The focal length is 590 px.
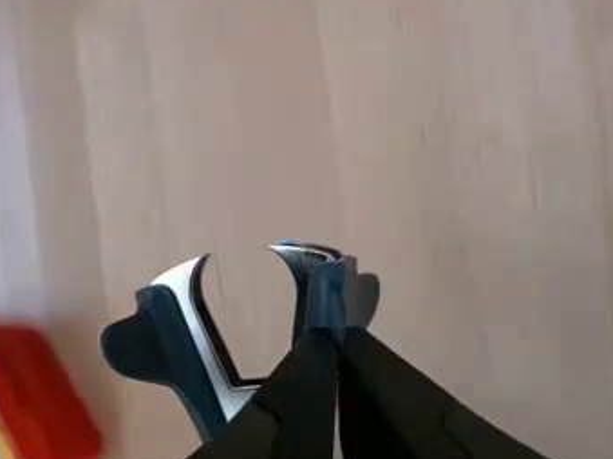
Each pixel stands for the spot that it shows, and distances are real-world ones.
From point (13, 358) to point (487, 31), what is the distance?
271mm

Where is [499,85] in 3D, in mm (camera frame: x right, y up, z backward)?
(72, 54, -226)

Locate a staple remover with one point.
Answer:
(217,327)

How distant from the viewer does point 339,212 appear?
254 millimetres

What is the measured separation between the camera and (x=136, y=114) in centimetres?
30.1

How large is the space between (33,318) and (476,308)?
0.251 meters

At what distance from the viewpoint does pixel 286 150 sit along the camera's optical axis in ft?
0.869

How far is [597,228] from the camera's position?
0.213m

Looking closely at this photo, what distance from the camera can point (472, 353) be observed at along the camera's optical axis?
231 mm

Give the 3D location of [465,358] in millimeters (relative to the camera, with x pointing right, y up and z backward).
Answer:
(62, -51, -232)

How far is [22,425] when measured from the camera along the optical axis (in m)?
0.271

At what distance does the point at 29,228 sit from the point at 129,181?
0.080m

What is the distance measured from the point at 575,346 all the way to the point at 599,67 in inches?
3.91

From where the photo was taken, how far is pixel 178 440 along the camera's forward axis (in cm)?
29.2

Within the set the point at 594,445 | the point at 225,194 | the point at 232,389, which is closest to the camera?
the point at 232,389

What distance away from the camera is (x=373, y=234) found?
0.248 metres

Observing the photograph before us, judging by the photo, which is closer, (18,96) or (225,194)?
(225,194)

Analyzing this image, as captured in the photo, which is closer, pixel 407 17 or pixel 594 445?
pixel 594 445
